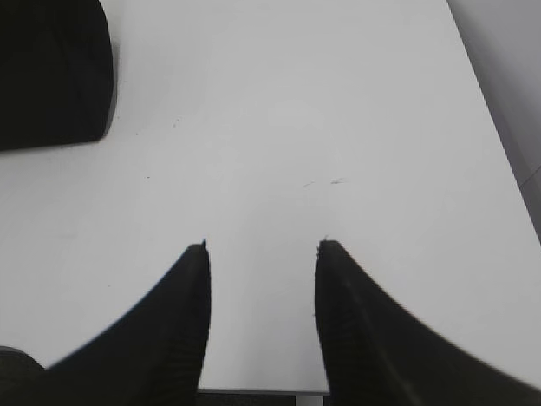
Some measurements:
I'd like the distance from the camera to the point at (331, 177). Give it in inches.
Roughly 15.2 inches.

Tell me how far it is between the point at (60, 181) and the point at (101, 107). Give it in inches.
Roughly 3.1 inches.

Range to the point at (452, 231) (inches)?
Roughly 14.3 inches.

